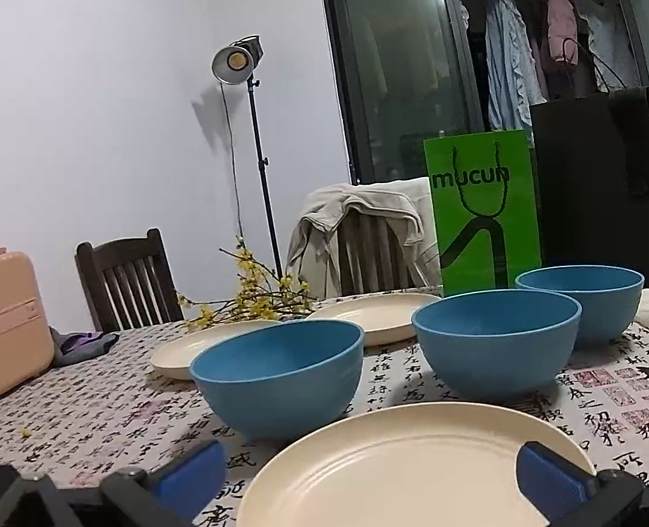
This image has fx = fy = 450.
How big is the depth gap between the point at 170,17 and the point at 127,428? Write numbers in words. one hundred thirty-two centimetres
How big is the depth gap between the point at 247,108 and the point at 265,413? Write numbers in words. one hundred seventy-five centimetres
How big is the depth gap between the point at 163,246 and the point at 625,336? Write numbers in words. one hundred seven centimetres
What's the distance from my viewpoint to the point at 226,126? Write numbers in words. two hundred thirty centimetres
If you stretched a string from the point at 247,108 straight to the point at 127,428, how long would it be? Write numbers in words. one hundred eighty-eight centimetres
